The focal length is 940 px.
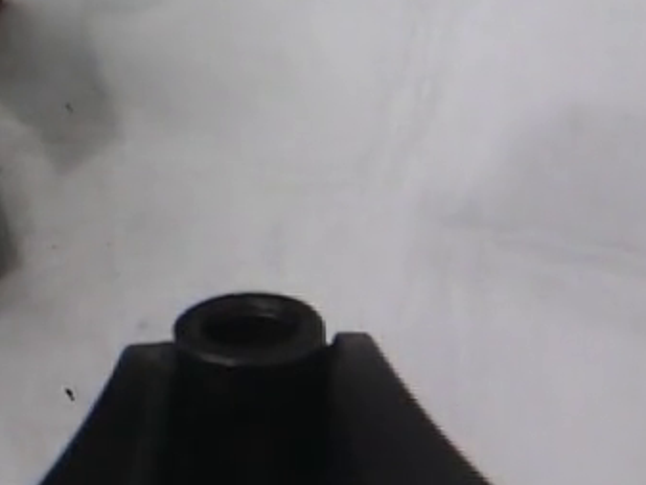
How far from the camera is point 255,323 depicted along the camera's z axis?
112mm

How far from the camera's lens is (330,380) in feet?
0.357

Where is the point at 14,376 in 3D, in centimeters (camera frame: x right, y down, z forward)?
(-9.6, 4.2, 29.2)

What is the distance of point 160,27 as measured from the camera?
29.7 centimetres

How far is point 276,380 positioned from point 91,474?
0.023m

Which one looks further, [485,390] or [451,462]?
[485,390]

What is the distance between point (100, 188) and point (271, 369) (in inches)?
8.09

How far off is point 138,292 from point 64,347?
29 mm

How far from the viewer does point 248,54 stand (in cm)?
29.4

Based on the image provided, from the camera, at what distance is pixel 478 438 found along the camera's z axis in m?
0.281

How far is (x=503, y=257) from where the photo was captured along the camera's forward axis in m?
0.285

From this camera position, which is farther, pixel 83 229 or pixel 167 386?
pixel 83 229

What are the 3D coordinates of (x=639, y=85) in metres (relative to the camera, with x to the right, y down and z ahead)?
(0.093, -0.047, 0.284)

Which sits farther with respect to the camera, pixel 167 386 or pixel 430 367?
pixel 430 367

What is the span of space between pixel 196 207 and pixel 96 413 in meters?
0.198

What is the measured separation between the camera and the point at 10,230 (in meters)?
0.295

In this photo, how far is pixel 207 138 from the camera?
11.56 inches

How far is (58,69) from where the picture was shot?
298mm

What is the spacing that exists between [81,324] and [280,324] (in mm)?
194

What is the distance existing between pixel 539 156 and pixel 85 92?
14.4 cm

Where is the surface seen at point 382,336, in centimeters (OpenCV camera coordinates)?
(1.7, 2.7, 28.5)
